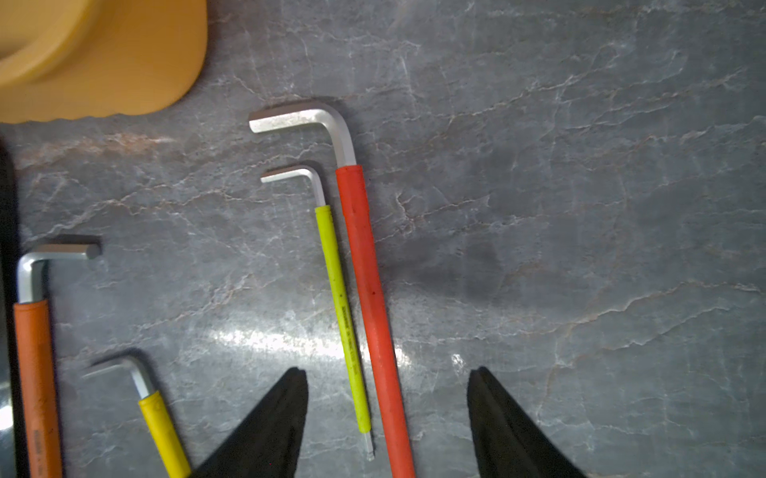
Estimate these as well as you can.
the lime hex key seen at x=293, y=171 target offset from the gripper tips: Left by 4.9 cm / up by 5.2 cm / forward by 8.0 cm
